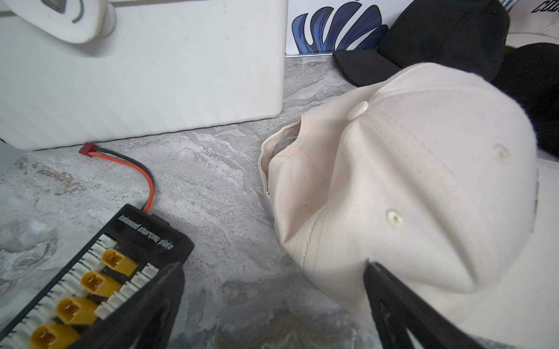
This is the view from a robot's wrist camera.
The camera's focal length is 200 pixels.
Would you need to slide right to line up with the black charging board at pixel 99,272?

No.

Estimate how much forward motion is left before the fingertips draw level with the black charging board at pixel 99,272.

1 in.

